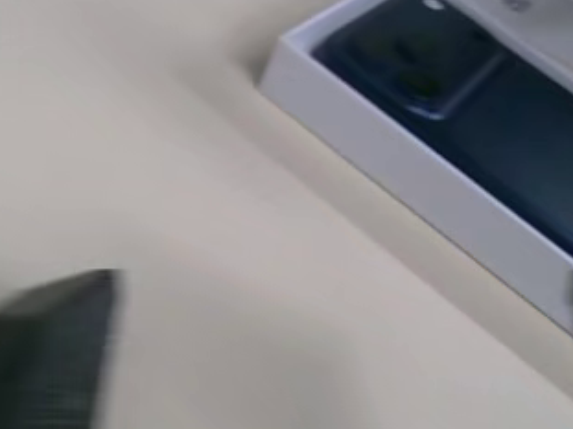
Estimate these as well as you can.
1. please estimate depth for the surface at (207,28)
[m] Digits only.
0.227
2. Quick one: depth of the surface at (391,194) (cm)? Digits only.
20.9
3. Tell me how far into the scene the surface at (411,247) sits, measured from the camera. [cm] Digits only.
19.9
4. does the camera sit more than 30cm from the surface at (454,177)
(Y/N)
N.
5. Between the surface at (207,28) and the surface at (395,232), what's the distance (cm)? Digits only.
8.8
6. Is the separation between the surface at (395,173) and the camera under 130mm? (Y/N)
N.
